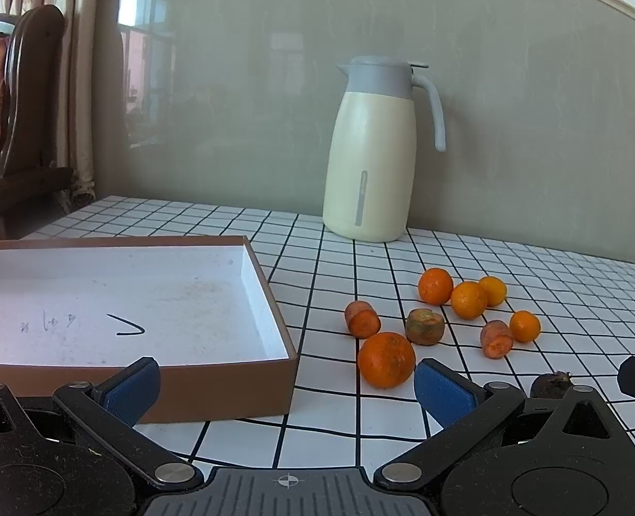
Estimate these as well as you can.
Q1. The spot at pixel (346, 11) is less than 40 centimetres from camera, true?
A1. no

